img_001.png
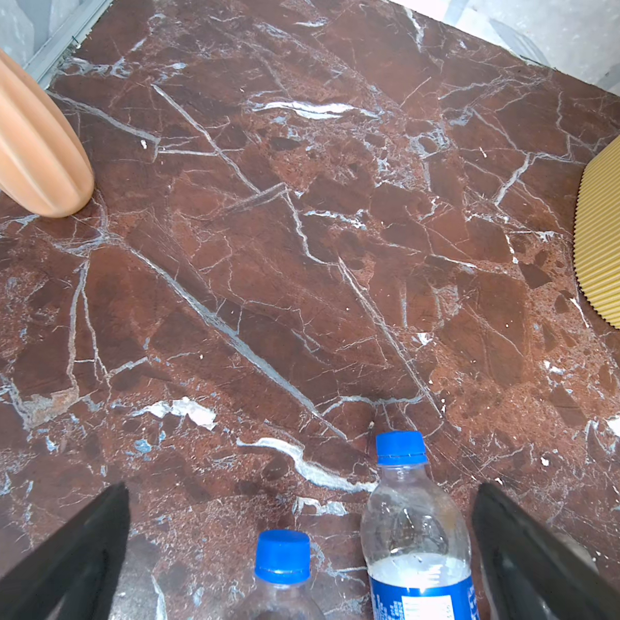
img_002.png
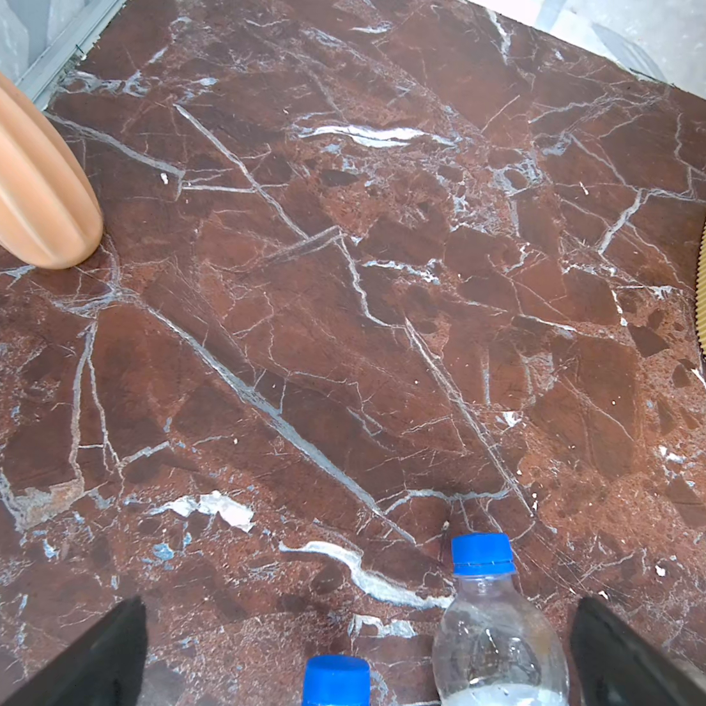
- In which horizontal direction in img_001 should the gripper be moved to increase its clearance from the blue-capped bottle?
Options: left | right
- left
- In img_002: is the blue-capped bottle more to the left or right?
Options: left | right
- right
